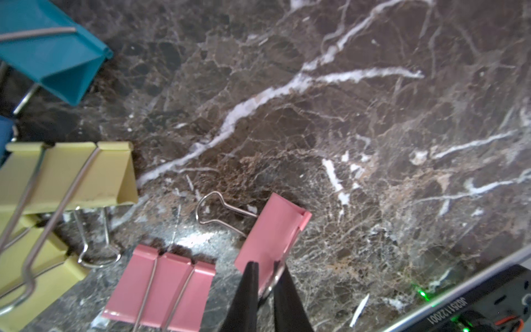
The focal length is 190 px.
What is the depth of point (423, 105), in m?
0.138
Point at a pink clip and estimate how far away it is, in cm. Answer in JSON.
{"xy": [159, 296], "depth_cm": 10.6}
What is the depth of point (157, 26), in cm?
9.7
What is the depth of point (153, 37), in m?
0.097
